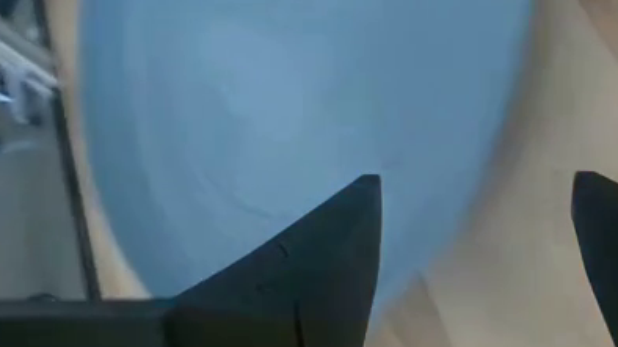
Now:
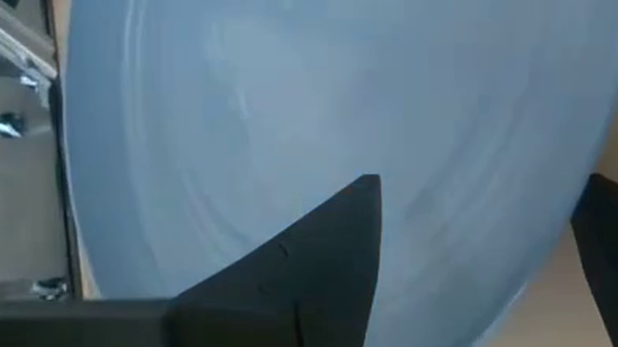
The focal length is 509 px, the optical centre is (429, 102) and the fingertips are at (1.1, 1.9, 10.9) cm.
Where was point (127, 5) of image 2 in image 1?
[130, 16]
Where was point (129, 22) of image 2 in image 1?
[133, 31]
